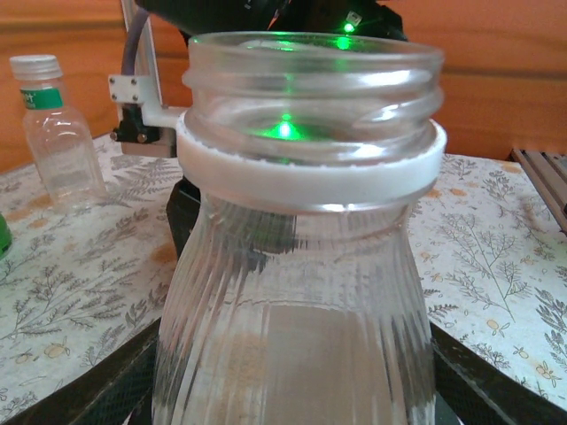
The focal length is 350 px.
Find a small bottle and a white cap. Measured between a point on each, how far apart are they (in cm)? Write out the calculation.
Small bottle: at (58, 133), depth ≈ 35.5 cm
White cap: at (32, 66), depth ≈ 32.6 cm
Gap across the image ≈ 5.7 cm
Depth gap = 35.5 - 32.6 = 2.9 cm
Distance = √(gap across the image² + depth gap²) = √(5.7² + 2.9²) = 6.4 cm
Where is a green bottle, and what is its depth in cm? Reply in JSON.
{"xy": [4, 232], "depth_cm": 32.2}
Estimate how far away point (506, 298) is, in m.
0.284
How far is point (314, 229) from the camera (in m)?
0.078
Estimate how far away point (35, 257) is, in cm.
32.4
